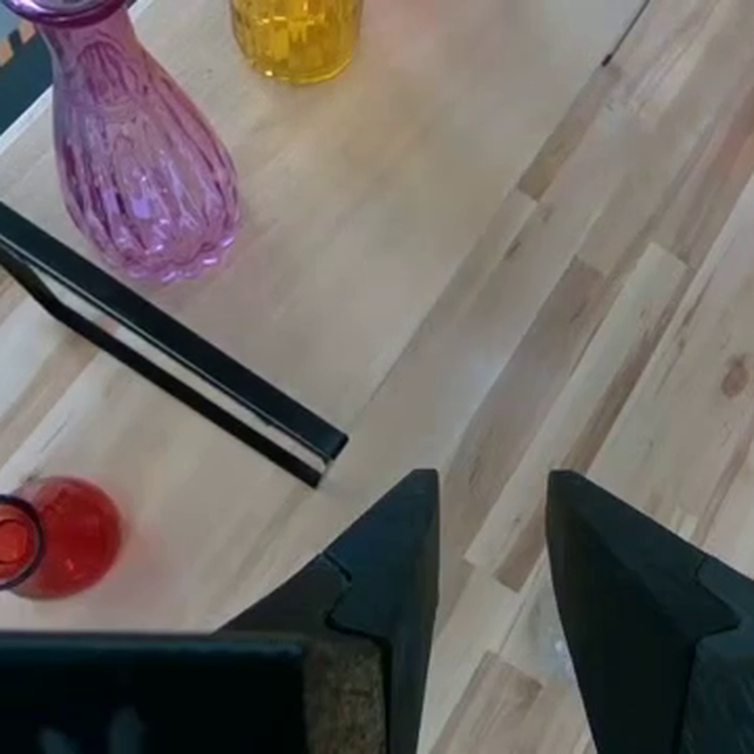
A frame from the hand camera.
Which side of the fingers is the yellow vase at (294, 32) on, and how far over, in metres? Left by 0.076 metres
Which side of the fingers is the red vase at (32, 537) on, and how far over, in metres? Left by 0.200 metres
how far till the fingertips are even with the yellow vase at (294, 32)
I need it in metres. 0.240 metres
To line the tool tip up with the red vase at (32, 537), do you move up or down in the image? Down
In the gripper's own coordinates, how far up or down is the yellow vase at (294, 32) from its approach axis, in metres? Up by 0.100 metres
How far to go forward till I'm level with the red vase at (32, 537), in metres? 0.172 metres
